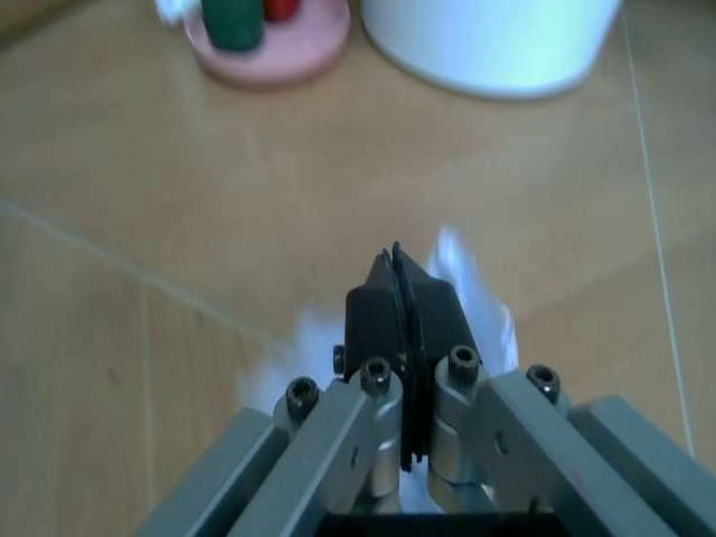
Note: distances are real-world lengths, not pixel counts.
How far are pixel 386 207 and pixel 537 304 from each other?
146 mm

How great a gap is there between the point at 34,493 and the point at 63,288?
12.7 centimetres

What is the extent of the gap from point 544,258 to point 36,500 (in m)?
0.390

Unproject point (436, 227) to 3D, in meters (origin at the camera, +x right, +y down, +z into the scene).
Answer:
(0.078, -0.031, 0.334)

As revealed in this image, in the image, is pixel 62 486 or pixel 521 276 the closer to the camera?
pixel 62 486

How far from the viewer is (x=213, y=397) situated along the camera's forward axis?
9.80 inches

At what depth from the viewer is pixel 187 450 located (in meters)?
0.230

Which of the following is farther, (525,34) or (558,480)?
(525,34)

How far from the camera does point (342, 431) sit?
0.071m

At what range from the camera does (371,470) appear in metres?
0.090

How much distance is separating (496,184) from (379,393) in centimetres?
32.5

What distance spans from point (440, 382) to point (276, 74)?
1.369 ft

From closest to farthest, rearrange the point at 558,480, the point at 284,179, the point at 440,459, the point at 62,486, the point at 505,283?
the point at 558,480 < the point at 440,459 < the point at 62,486 < the point at 505,283 < the point at 284,179

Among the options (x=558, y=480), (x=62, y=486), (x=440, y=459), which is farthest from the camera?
(x=62, y=486)

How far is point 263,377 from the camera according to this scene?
257 mm

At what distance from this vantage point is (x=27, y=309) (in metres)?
0.282

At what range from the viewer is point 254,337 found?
0.897 ft

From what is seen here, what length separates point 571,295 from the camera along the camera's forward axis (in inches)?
11.72

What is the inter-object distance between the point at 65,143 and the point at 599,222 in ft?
1.818

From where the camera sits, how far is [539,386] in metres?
0.084

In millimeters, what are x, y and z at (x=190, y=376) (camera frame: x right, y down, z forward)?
(-115, 55, 256)

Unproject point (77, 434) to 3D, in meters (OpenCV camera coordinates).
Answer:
(-0.180, 0.079, 0.234)
